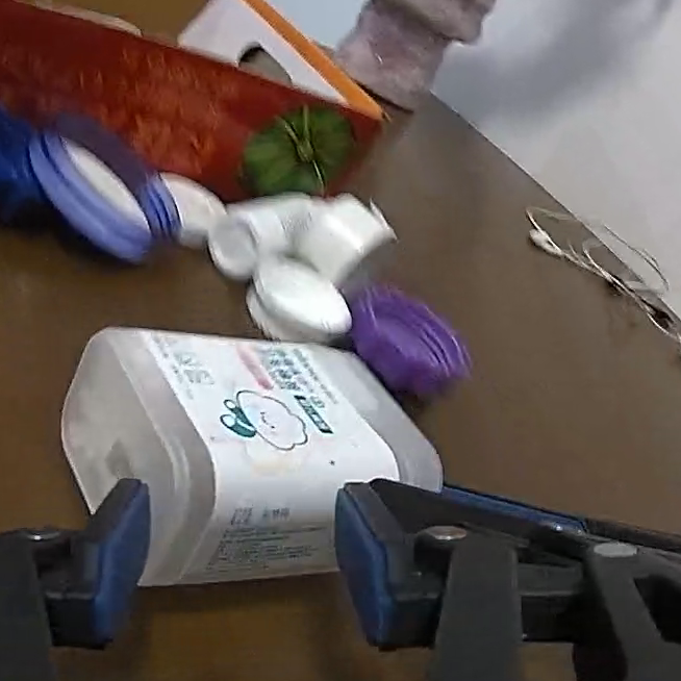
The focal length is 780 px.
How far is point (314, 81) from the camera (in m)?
0.432
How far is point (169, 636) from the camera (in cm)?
17.6
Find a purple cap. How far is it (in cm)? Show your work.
Pixel: (399, 338)
Opposite edges: (355, 293), (448, 385)
Apparent size = sqrt((448 - 355)^2 + (385 - 293)^2) = 131 px
Physical size: about 5.5 cm
Distance from the camera = focal length * physical size / apparent size = 780 * 5.5 / 131 = 32.7 cm
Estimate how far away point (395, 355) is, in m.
0.306
